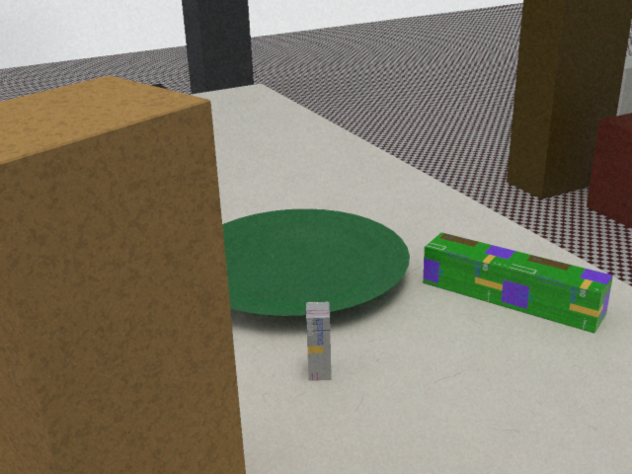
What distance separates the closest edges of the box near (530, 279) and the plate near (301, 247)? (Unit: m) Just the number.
0.013
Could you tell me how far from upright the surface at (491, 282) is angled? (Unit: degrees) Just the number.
0
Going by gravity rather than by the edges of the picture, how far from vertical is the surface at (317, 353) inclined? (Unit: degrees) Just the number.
0
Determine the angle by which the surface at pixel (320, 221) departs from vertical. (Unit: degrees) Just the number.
69
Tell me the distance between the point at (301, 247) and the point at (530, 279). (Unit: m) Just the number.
0.227
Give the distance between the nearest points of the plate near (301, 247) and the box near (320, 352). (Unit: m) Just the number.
0.038
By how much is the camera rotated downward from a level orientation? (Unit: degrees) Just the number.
26
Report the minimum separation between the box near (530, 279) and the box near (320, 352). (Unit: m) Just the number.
0.143
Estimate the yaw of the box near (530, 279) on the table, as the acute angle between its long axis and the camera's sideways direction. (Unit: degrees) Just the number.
35
